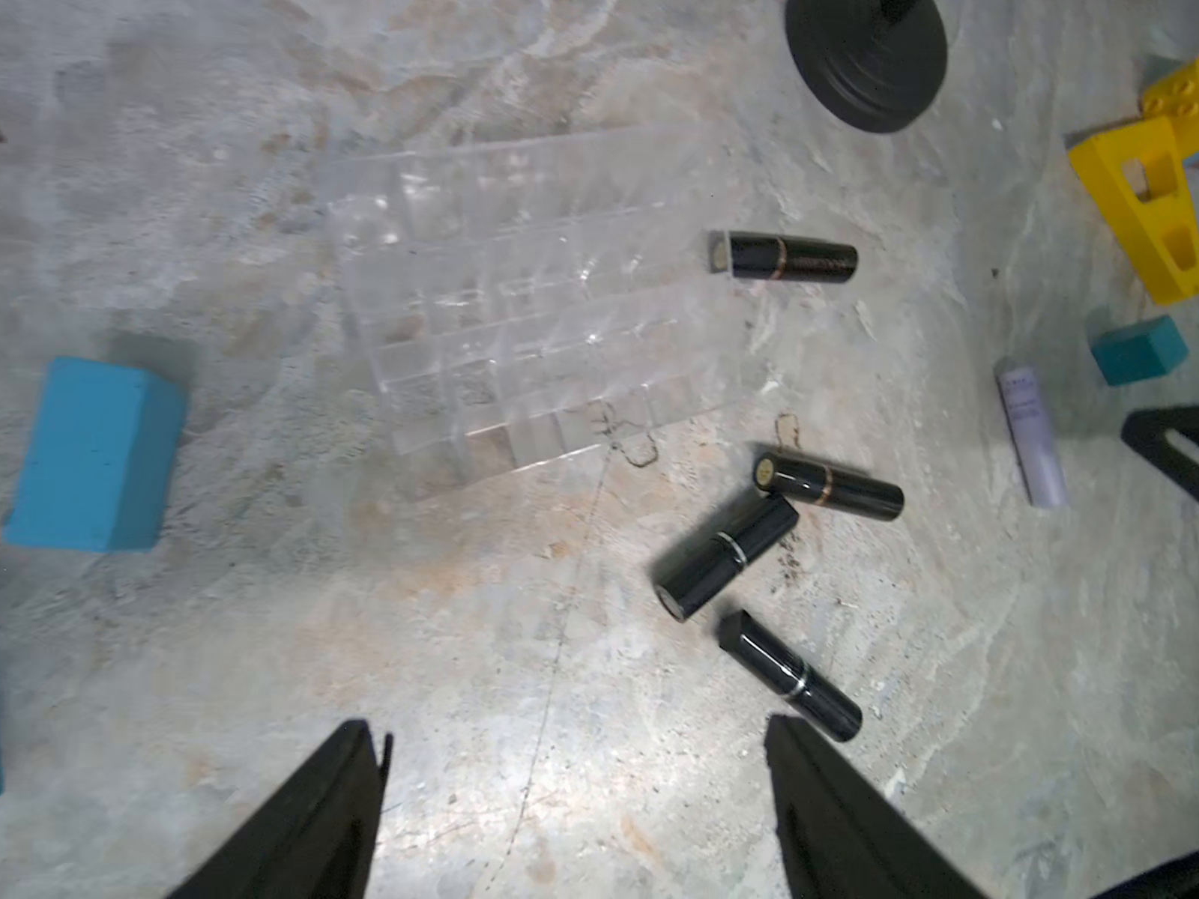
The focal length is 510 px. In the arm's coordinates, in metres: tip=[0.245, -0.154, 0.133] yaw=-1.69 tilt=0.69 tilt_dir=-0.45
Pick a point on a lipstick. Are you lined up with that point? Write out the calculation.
Lipstick: pixel (788, 676)
Going straight down, the gripper lands at: (495, 639)
Gap right in the picture ≈ 0.133 m
Gap up in the picture ≈ -0.018 m
Picture right, in the arm's axes = (cos(yaw), sin(yaw)) = (cos(-1.69), sin(-1.69)) = (-0.119, -0.993)
Picture up, in the arm's axes = (-sin(yaw), cos(yaw)) = (0.993, -0.119)
Move = gap right × picture right + gap up × picture up = 0.133 × (-0.119, -0.993) + (-0.018) × (0.993, -0.119) = (-0.034, -0.130) m
Goal = tip + move = (0.245, -0.154) + (-0.034, -0.130) = (0.211, -0.284) m
Length of the move = √((-0.034)² + (-0.130)²) = 0.134 m
Lined up (within 0.02 m)? 0.134 ≥ 0.02, so no
